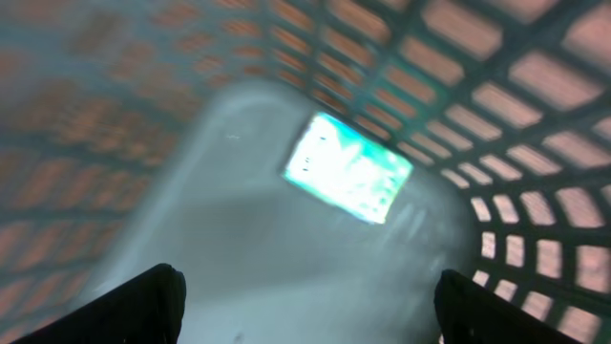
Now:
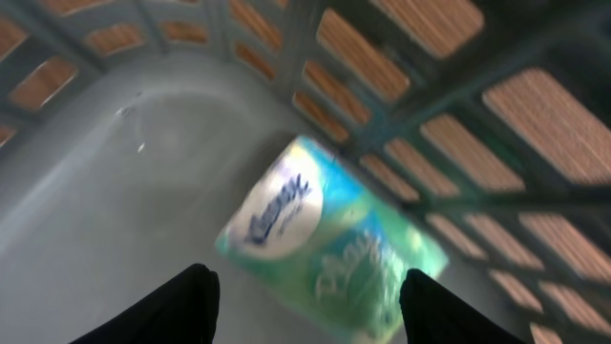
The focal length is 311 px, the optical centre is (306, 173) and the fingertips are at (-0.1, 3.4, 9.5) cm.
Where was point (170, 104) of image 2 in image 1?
[244, 111]
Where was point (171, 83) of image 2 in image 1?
[240, 98]
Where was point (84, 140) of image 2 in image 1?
[203, 141]
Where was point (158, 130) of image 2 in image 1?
[239, 126]
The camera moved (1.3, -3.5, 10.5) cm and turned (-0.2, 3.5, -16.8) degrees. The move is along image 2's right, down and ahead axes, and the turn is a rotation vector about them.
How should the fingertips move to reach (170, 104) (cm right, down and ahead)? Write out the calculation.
In image 1: (244, 111)
Lens distortion: small
Without the rotation = (244, 111) rotated by (0.2, -3.5, 16.8) degrees = (245, 91)
Parallax in x = 245 - 170 = 75 px
Pixels from centre = 245 - 306 = -61 px
Depth = (focal length * move right - pixels from centre * move ahead) / parallax = (311 * 1.3 - (-61) * 10.5) / 75 = (404.3 - (-640.5)) / 75 = 1044.8 / 75 = 13.9 cm
Right of the camera = (x - centre x) * depth / focal length = (170 - 306) * 13.9 / 311 = -6.1 cm
Down from the camera = (y - centre y) * depth / focal length = (104 - 173) * 13.9 / 311 = -3.1 cm
From the fingertips = (right, down, depth) - fingertips = (-6.1, -3.1, 13.9) - (-0.1, 3.4, 9.5) = (-6.0, -6.5, 4.4) cm
Would the fingertips close on that exact spot? no
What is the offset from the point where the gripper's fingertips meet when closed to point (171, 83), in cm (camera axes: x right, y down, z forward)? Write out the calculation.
In image 1: (240, 98)
Lens distortion: small
Without the rotation = (240, 98) rotated by (0.2, -3.5, 16.8) degrees = (245, 77)
Parallax in x = 245 - 171 = 74 px
Pixels from centre = 245 - 306 = -61 px
Depth = (focal length * move right - pixels from centre * move ahead) / parallax = (311 * 1.3 - (-61) * 10.5) / 74 = (404.3 - (-640.5)) / 74 = 1044.8 / 74 = 14.1 cm
Right of the camera = (x - centre x) * depth / focal length = (171 - 306) * 14.1 / 311 = -6.1 cm
Down from the camera = (y - centre y) * depth / focal length = (83 - 173) * 14.1 / 311 = -4.1 cm
From the fingertips = (right, down, depth) - fingertips = (-6.1, -4.1, 14.1) - (-0.1, 3.4, 9.5) = (-6.0, -7.5, 4.6) cm
Would the fingertips close on that exact spot? no
